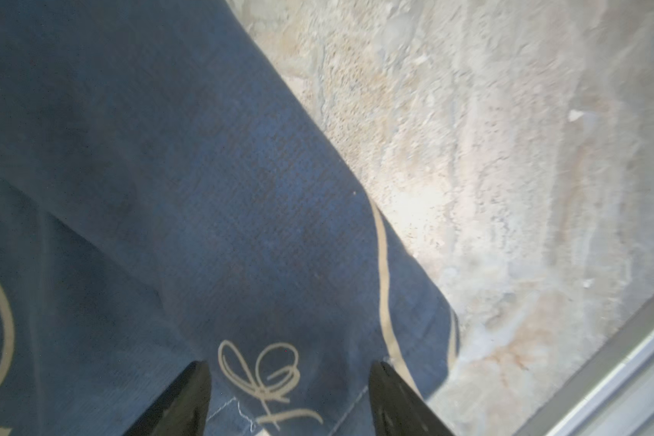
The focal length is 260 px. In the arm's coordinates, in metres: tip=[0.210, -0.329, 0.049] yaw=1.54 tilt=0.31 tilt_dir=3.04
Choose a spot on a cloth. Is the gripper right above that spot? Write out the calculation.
Cloth: pixel (91, 282)
Going straight down, the gripper lands at: (294, 335)
Offset right in the picture ~ -0.099 m
Offset up in the picture ~ 0.017 m
Picture right, in the arm's axes = (cos(yaw), sin(yaw)) = (cos(1.54), sin(1.54)) = (0.031, 1.000)
Picture up, in the arm's axes = (-sin(yaw), cos(yaw)) = (-1.000, 0.031)
Move = offset right * picture right + offset up * picture up = -0.099 * (0.031, 1.000) + 0.017 * (-1.000, 0.031) = (-0.020, -0.098) m
New position = tip + move = (0.210, -0.329) + (-0.020, -0.098) = (0.190, -0.427) m
Length of the move = sqrt((-0.020)**2 + (-0.098)**2) = 0.100 m
Lined up (within 0.02 m)? 0.100 >= 0.02, so no
